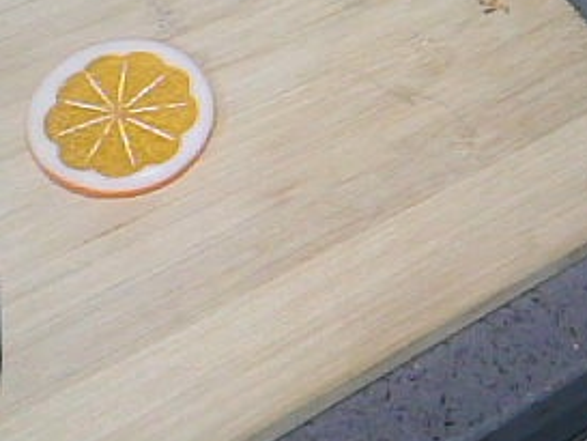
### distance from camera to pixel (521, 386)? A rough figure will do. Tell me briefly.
Looking through the camera, pixel (521, 386) is about 0.30 meters away.

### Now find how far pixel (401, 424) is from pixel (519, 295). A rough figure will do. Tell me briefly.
The 3D distance between pixel (519, 295) and pixel (401, 424) comes to 0.05 meters.

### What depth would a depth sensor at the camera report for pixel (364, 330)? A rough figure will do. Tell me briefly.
Pixel (364, 330) appears at a camera distance of 0.30 meters.

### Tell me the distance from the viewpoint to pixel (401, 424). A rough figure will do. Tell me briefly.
Measured from the camera, pixel (401, 424) is 0.30 meters away.

